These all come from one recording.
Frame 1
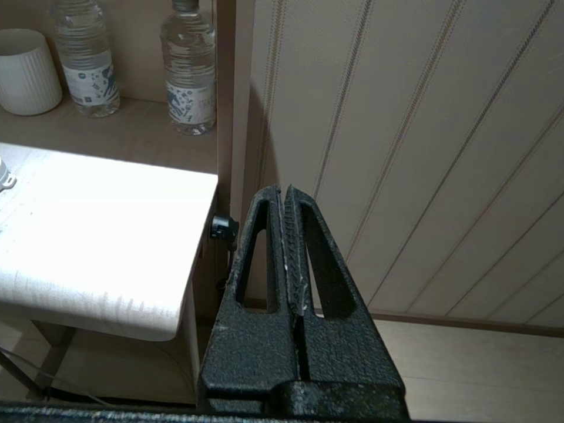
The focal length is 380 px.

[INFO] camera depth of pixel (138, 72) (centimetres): 56.8
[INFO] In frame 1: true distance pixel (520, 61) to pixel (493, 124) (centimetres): 10.7
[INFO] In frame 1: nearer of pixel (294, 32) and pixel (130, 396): pixel (294, 32)
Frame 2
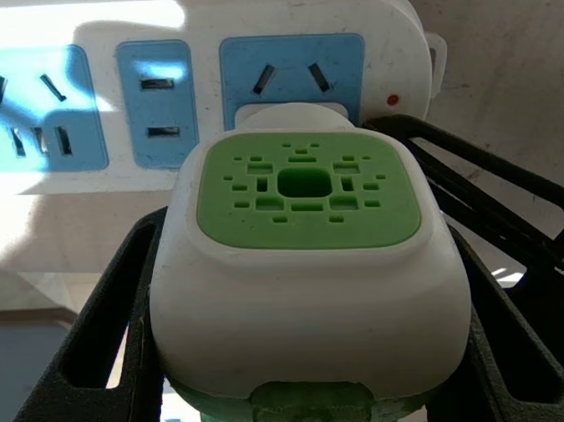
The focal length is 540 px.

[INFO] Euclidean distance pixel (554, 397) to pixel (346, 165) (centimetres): 4.8
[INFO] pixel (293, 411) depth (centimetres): 8.0
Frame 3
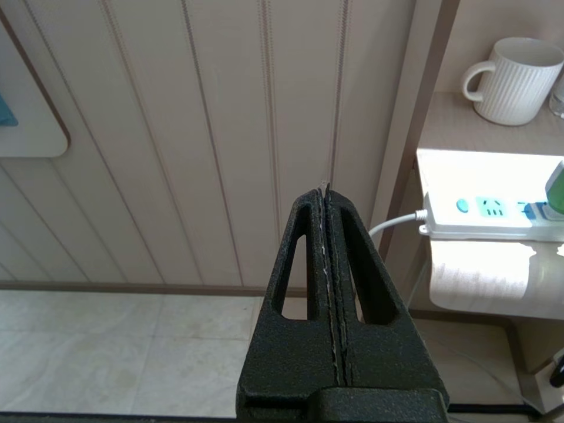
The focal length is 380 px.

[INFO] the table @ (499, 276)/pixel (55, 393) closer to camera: table @ (499, 276)
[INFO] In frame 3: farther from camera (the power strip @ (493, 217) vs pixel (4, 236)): pixel (4, 236)
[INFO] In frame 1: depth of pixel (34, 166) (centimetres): 47.0
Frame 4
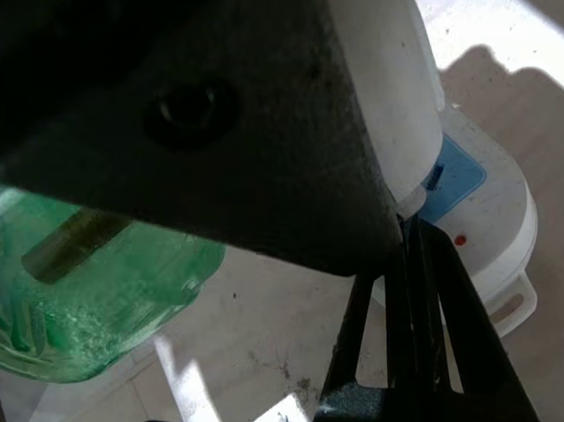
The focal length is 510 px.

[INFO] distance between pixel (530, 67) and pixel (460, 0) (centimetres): 3.8
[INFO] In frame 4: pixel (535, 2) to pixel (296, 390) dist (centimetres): 15.2
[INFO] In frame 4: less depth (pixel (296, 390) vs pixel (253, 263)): pixel (296, 390)
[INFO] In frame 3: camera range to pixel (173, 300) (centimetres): 122.4
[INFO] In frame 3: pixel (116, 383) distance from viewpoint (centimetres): 107.9
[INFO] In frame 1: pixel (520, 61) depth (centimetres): 57.7
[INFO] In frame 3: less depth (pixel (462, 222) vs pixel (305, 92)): pixel (462, 222)
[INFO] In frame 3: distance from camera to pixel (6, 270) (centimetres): 126.0
